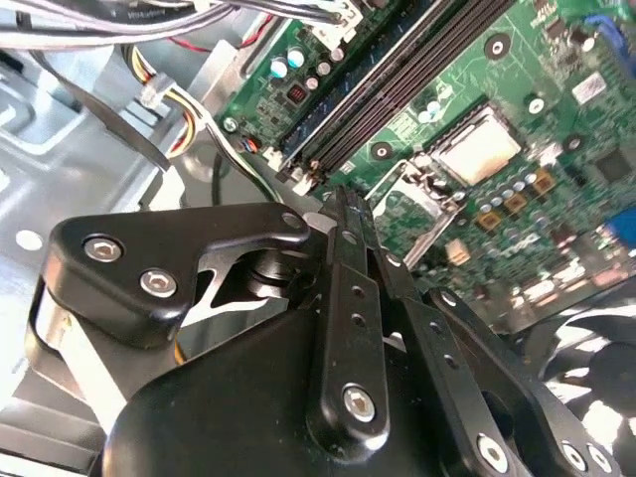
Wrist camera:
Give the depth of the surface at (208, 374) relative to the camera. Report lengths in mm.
65 millimetres

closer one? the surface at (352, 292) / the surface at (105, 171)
the surface at (352, 292)

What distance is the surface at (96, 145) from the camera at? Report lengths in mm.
150 millimetres

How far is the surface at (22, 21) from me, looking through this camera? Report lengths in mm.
116 millimetres

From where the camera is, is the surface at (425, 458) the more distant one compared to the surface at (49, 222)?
no

